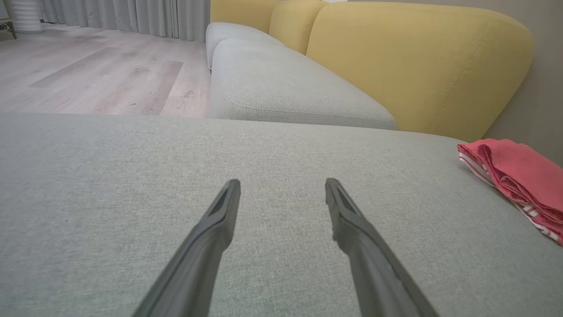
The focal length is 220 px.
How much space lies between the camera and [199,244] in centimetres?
6.8

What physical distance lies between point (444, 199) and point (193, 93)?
1.454 meters

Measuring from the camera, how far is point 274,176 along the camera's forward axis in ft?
0.748

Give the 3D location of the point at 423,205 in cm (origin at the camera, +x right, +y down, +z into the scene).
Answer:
(15.8, 4.2, 23.6)

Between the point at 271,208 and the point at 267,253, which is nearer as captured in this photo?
the point at 267,253

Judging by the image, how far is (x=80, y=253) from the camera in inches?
5.25

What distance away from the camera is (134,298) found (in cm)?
12.0

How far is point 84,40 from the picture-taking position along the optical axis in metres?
2.008

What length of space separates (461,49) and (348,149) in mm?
546

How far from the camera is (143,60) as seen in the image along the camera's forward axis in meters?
1.786

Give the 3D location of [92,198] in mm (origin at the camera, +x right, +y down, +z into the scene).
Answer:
(-152, 25, 168)

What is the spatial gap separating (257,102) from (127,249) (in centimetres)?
44.6

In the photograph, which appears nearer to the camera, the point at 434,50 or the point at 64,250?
the point at 64,250

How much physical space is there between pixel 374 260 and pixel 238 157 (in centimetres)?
20.2

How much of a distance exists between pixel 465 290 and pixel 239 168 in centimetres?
22.6

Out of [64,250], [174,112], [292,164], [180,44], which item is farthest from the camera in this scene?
[180,44]

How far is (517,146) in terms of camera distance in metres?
0.310

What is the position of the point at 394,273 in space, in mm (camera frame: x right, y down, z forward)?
(32, 30, 60)

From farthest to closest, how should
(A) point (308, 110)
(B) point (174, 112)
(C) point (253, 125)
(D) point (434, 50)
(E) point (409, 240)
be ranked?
(B) point (174, 112)
(D) point (434, 50)
(A) point (308, 110)
(C) point (253, 125)
(E) point (409, 240)

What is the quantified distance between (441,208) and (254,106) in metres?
0.423

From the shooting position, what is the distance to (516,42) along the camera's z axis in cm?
53.4

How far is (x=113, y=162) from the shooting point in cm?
20.7
